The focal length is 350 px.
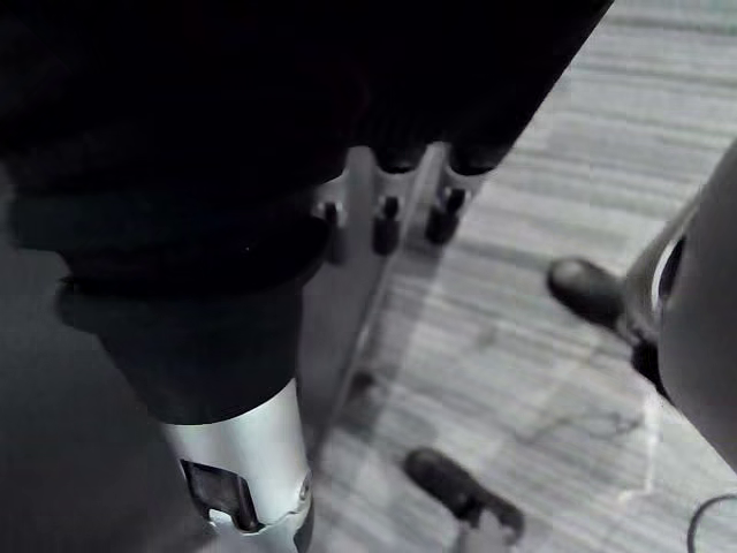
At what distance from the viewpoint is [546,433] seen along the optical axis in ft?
1.670

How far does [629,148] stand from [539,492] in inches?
19.71

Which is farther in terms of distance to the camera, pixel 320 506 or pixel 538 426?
pixel 320 506

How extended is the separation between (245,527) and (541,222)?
55.3 cm

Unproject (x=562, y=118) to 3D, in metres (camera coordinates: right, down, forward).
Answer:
(0.296, -0.253, 0.514)

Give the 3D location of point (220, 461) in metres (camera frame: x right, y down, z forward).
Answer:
(-0.027, 0.033, 0.068)

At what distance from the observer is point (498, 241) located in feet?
1.769

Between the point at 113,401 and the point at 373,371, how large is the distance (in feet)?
1.578

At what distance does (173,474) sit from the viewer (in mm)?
194

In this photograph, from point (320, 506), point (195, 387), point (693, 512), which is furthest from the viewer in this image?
point (320, 506)

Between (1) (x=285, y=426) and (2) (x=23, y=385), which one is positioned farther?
(2) (x=23, y=385)

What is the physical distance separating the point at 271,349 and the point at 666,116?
2.092ft

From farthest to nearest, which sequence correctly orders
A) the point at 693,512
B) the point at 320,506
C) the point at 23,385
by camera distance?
the point at 320,506
the point at 693,512
the point at 23,385

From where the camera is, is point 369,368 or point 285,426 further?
point 369,368

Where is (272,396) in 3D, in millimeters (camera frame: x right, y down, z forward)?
(-17, 20, 68)

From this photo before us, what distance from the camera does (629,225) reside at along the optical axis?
480 mm

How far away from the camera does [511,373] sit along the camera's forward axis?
52.6cm

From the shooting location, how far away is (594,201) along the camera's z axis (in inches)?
19.53

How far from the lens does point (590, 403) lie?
0.493 metres

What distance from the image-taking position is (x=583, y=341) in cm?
49.8

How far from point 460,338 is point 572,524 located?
298mm

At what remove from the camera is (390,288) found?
23.44 inches
